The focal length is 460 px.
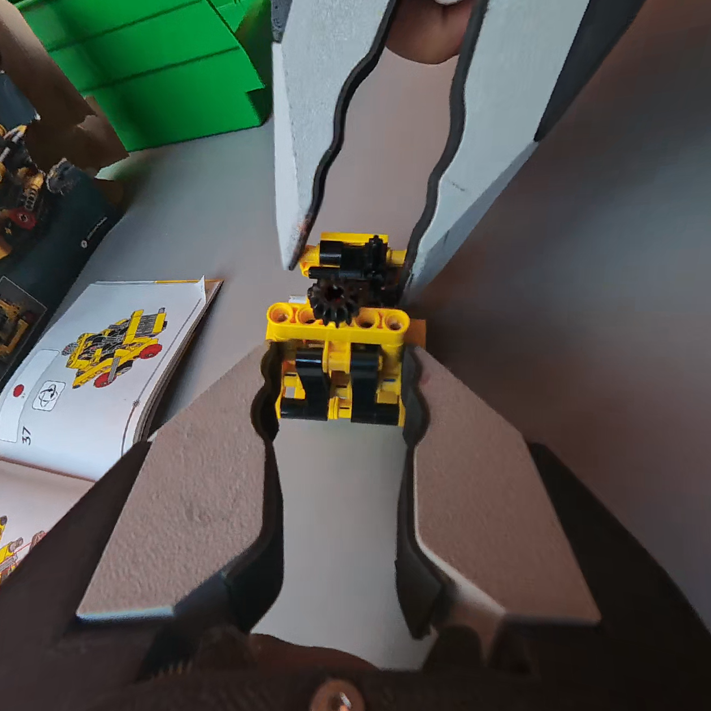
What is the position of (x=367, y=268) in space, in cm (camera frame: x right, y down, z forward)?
(0.4, -2.9, 16.1)

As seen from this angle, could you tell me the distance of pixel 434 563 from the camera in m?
0.067

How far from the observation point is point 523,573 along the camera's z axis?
0.219 ft

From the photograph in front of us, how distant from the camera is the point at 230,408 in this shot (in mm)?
102

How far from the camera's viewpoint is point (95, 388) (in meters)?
0.220

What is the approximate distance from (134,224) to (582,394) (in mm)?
291

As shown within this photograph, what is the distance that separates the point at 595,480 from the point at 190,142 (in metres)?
0.338

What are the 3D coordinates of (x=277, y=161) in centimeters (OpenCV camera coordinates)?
(-2.5, -6.1, 15.0)

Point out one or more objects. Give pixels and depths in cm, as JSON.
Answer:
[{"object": "green bin", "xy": [152, 25], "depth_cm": 26.8}, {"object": "grey table", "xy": [623, 377], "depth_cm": 16.3}, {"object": "open instruction booklet", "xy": [94, 377], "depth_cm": 22.6}]

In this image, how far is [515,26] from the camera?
12.8 centimetres

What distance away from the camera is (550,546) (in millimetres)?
71

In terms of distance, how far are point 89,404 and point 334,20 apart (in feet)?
0.617

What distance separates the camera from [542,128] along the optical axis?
0.447ft

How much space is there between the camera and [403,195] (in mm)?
244
